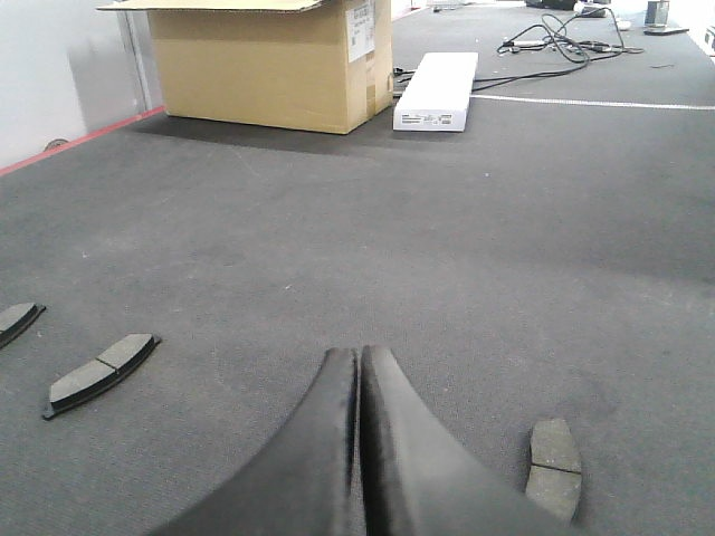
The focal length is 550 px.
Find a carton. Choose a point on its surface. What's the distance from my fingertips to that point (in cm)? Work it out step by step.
Where the fingertips would meet: at (359, 389), depth ≈ 12.0 cm
Carton: at (288, 64), depth ≈ 104.9 cm
Forward = object depth − fingertip depth = 104.9 − 12.0 = 92.9 cm
Right of the fingertips ≈ -13.3 cm
Down from the fingertips ≈ -38.5 cm
Distance = √(forward² + right² + down²) = √(92.9² + (-13.3)² + (-38.5)²) = 101.4 cm
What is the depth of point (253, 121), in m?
1.147
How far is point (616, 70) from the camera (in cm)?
145.8
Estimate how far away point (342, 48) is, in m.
0.997
